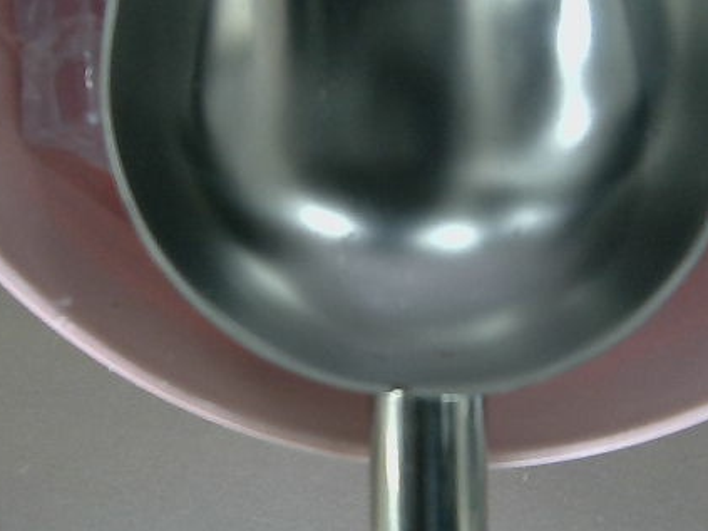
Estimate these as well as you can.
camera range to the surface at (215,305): 11.6 cm
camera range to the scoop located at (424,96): 12.5 cm
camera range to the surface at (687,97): 11.6 cm
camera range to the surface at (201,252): 11.8 cm
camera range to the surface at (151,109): 12.0 cm
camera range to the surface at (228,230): 12.1 cm
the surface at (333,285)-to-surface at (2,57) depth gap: 2.9 cm
